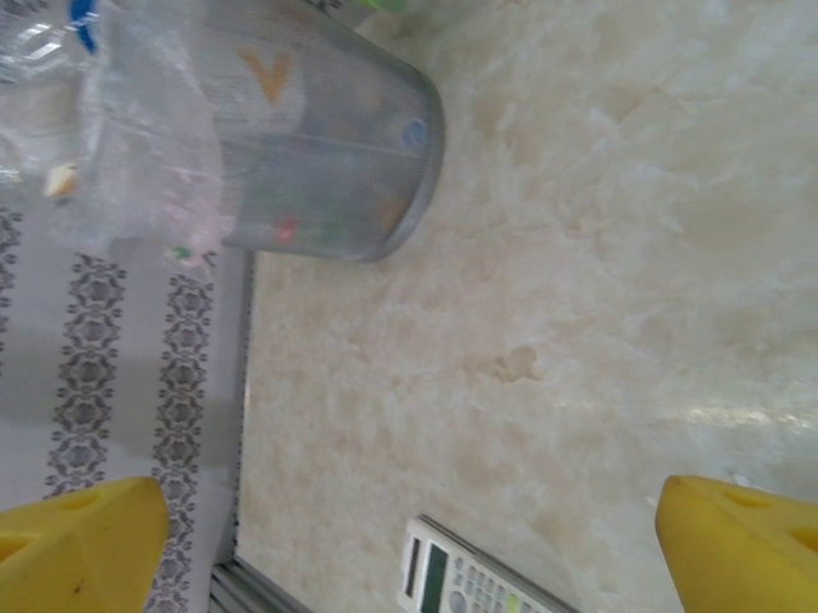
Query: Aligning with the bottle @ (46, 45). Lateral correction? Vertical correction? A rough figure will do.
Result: Shift it 256 millimetres left and 89 millimetres up.
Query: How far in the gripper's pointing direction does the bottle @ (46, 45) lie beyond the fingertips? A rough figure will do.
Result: Around 332 millimetres to go.
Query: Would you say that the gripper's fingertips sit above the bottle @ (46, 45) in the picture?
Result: No.
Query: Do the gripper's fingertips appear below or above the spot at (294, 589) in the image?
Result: In the image, the gripper's fingertips are above the spot at (294, 589).
